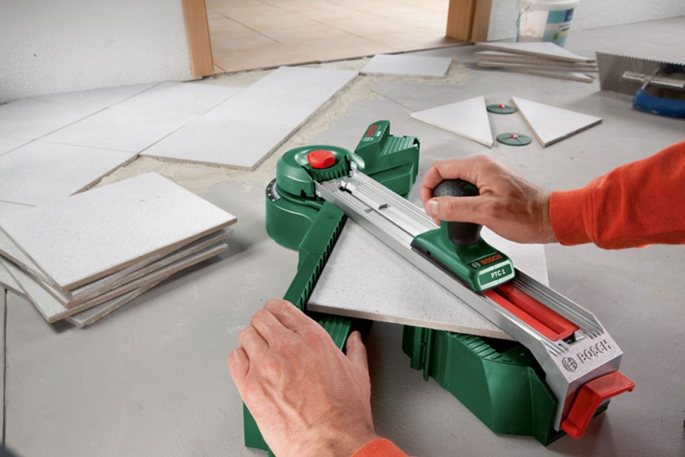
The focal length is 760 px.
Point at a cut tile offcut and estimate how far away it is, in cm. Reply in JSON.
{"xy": [461, 119], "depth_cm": 141.1}
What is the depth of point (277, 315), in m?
0.732
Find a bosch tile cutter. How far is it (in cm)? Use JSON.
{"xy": [460, 264], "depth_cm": 78.4}
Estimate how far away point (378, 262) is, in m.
0.853
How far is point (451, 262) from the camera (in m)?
0.794
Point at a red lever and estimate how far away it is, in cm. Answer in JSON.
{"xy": [594, 401], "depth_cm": 72.0}
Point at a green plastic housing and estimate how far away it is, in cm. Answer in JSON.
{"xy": [465, 259], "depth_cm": 78.4}
